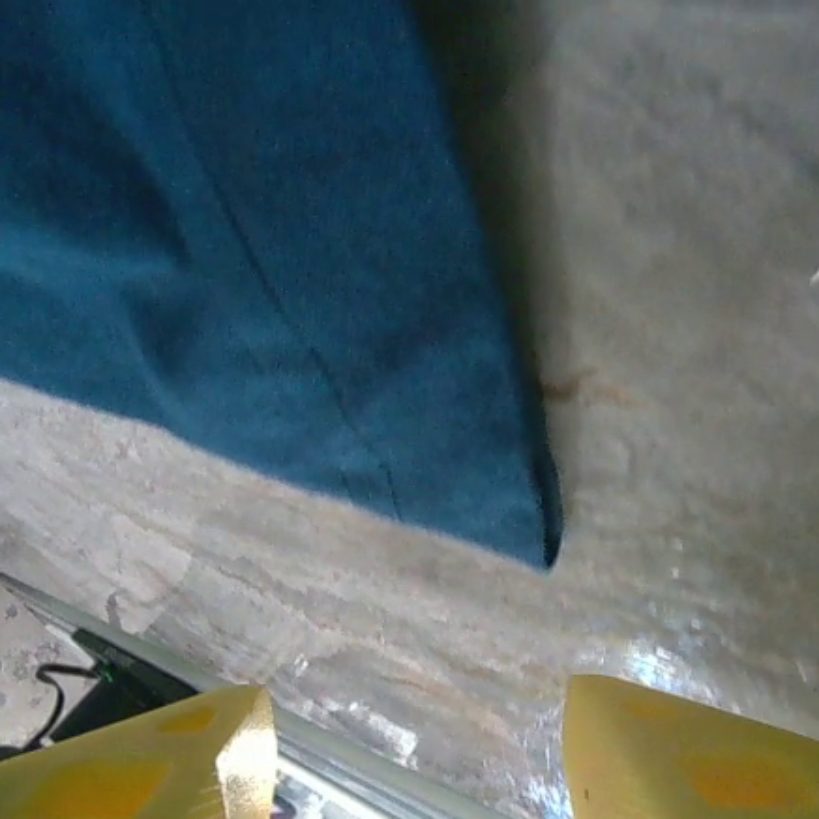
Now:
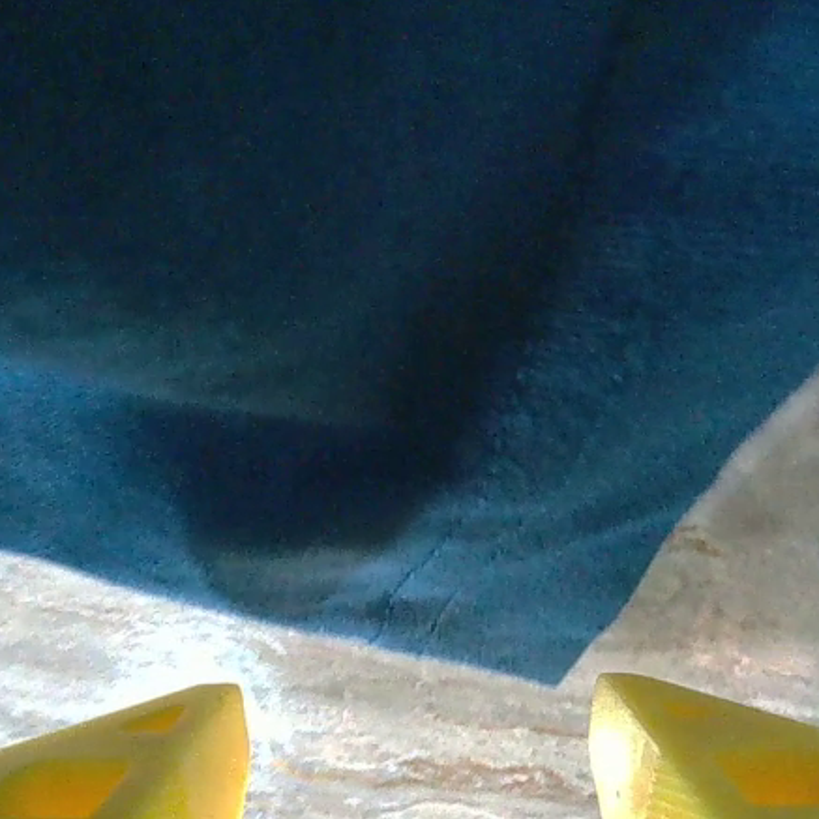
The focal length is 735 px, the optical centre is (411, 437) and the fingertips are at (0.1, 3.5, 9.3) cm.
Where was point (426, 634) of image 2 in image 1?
[392, 504]
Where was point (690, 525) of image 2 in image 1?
[589, 368]
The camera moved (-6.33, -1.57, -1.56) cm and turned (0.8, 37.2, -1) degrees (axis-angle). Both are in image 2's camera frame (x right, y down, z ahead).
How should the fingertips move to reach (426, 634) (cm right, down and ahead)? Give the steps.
Same point in image 1: (392, 504)
Lens distortion: small
Corrected for the turn = (392, 504) rotated by (-0.8, -37.2, 1) degrees = (-180, 530)
Disparity in x = -180 - 426 = -606 px
Pixels from centre = -180 - 411 = -591 px
Depth = (focal length * move right - pixels from centre * move ahead) / disparity = (735 * (-6.33) - (-591) * (-1.56)) / (-606) = (-4652.55 - 921.96) / (-606) = -5574.51 / (-606) = 9.2 cm
Right of the camera = (x - centre x) * depth / focal length = (426 - 411) * 9.2 / 735 = 0.2 cm
Down from the camera = (y - centre y) * depth / focal length = (634 - 437) * 9.2 / 735 = 2.5 cm
From the fingertips = (right, down, depth) - fingertips = (0.2, 2.5, 9.2) - (0.1, 3.5, 9.3) = (0.1, -1.0, -0.1) cm
Would the fingertips close on that exact spot? maybe
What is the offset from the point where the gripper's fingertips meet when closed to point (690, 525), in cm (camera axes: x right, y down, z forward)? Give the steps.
Same point in image 1: (589, 368)
Lens distortion: small
Corrected for the turn = (589, 368) rotated by (-0.8, -37.2, 1) degrees = (91, 374)
Disparity in x = 91 - 690 = -599 px
Pixels from centre = 91 - 411 = -320 px
Depth = (focal length * move right - pixels from centre * move ahead) / disparity = (735 * (-6.33) - (-320) * (-1.56)) / (-599) = (-4652.55 - 499.2) / (-599) = -5151.75 / (-599) = 8.6 cm
Right of the camera = (x - centre x) * depth / focal length = (690 - 411) * 8.6 / 735 = 3.3 cm
Down from the camera = (y - centre y) * depth / focal length = (525 - 437) * 8.6 / 735 = 1.0 cm
From the fingertips = (right, down, depth) - fingertips = (3.3, 1.0, 8.6) - (0.1, 3.5, 9.3) = (3.2, -2.5, -0.7) cm
Would the fingertips close on that exact spot? no
